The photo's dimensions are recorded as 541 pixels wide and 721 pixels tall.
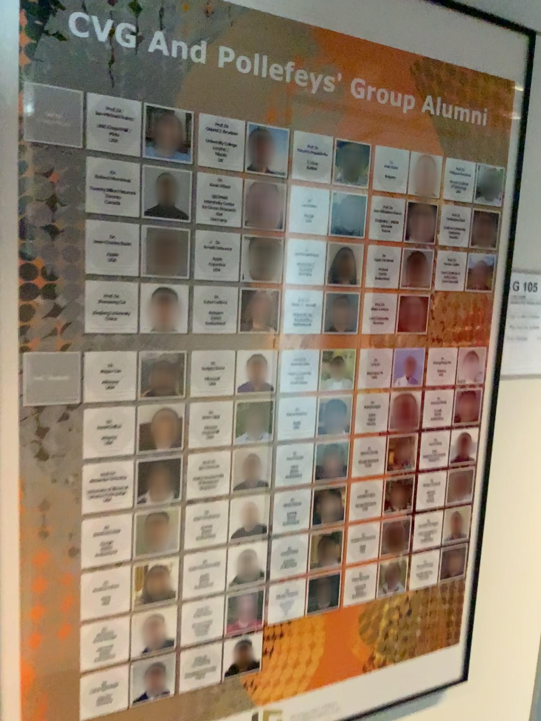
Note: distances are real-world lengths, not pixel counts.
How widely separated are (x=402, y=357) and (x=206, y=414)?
1.24ft

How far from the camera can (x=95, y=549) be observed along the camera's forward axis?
86 centimetres

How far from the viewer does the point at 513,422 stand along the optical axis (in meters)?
1.22

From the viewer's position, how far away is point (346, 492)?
3.45ft

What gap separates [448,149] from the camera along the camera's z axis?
1.06 metres

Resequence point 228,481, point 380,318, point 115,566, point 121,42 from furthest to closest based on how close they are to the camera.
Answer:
1. point 380,318
2. point 228,481
3. point 115,566
4. point 121,42

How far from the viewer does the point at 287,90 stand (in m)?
0.90

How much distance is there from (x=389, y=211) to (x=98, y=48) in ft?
1.67

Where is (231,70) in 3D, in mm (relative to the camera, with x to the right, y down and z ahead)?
(-55, -403, 858)

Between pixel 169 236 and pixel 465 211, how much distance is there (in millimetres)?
562

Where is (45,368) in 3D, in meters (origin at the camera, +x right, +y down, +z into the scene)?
(-0.30, 0.02, 0.79)

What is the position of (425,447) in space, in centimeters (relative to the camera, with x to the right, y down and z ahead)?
(29, 18, 113)

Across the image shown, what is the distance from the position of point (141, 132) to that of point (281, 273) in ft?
0.95

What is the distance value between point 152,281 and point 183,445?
0.81 feet

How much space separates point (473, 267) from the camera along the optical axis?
3.68ft

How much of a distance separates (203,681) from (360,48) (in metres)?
1.04

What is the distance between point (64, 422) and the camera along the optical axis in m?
0.81

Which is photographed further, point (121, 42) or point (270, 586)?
point (270, 586)

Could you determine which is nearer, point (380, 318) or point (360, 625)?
point (380, 318)

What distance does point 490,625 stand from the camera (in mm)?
1317

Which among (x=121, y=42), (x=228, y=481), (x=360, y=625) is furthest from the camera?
(x=360, y=625)

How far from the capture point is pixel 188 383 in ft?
2.93
